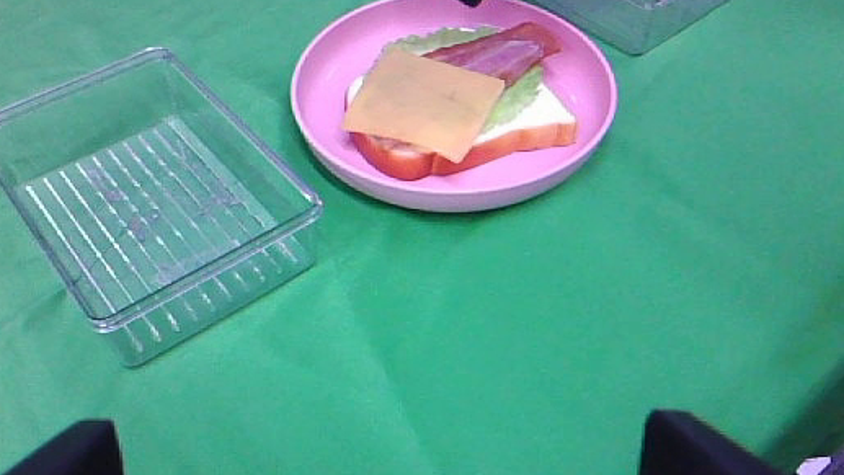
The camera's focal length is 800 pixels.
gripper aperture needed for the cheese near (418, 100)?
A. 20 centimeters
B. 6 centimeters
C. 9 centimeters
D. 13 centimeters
C.

